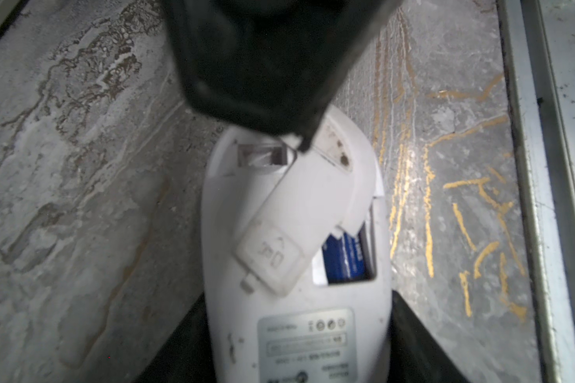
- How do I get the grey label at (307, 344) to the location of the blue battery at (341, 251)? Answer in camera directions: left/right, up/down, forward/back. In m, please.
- Right: 0.010 m, up: 0.022 m, forward: 0.004 m
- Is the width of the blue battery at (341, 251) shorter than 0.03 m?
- Yep
